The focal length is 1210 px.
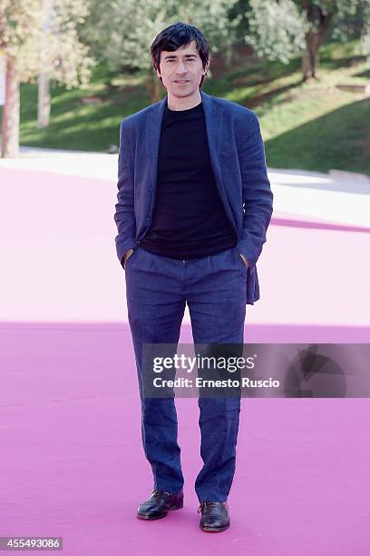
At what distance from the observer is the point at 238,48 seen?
56.8 m

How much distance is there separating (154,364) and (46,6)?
38192 millimetres

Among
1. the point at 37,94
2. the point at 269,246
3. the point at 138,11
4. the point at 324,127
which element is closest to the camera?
the point at 269,246

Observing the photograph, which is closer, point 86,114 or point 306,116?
point 306,116

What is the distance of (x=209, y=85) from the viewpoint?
53.7 metres

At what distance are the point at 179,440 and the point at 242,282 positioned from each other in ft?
6.05

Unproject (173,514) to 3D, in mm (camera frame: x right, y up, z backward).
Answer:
(-46, -950, -4852)

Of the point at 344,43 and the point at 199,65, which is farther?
the point at 344,43

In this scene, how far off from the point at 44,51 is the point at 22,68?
982 millimetres

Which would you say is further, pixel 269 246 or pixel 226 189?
pixel 269 246

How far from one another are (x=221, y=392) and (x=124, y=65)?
5412 cm

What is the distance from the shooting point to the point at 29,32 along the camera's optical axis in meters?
40.8

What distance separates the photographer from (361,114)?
42.4 m

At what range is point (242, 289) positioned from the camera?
4602mm

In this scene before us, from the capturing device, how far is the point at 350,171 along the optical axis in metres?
37.1

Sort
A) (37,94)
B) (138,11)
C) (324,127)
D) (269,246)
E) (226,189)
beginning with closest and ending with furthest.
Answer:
(226,189) < (269,246) < (324,127) < (138,11) < (37,94)

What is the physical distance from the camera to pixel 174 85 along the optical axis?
14.7ft

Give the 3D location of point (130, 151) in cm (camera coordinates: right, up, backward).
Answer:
(-21, 49, -468)

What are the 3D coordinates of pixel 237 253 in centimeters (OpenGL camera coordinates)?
(20, 9, -454)

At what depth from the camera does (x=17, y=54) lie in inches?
1618

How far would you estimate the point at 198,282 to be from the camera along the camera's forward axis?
4.53m

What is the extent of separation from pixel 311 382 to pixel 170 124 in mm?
3059

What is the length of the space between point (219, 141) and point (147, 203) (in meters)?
0.36
